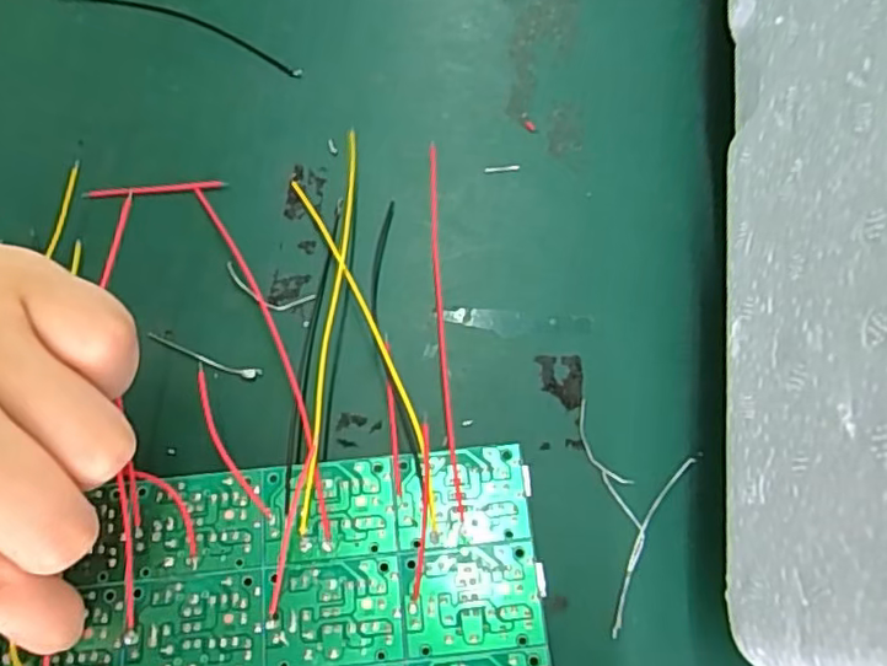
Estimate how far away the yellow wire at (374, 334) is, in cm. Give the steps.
Edge pixels: (291, 180), (436, 531)
True span ≈ 11.2 cm
Span in pixels = √((436 - 291)² + (531 - 180)²) = 380 px
Focal length ≈ 740 px
Distance from the camera = focal length · true span / span in pixels = 740 · 11.2 / 380 = 21.8 cm
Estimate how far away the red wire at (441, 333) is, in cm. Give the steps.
Edge pixels: (429, 145), (458, 514)
True span ≈ 11.2 cm
Span in pixels = √((458 - 429)² + (514 - 145)²) = 370 px
Distance from the camera = focal length · true span / span in pixels = 740 · 11.2 / 370 = 22.4 cm
